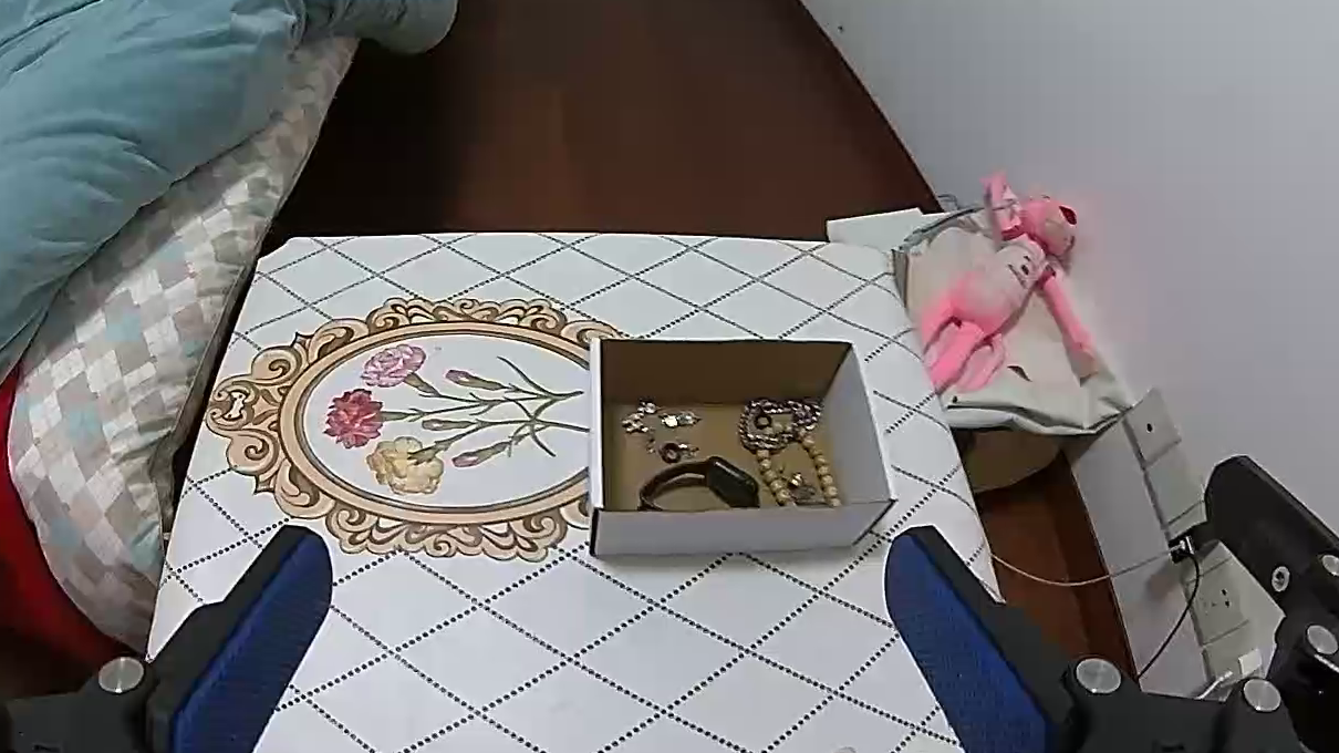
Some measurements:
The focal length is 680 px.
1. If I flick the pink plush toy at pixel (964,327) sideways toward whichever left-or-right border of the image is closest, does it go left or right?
right
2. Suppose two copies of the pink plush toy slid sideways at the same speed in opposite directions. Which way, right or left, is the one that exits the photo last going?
left
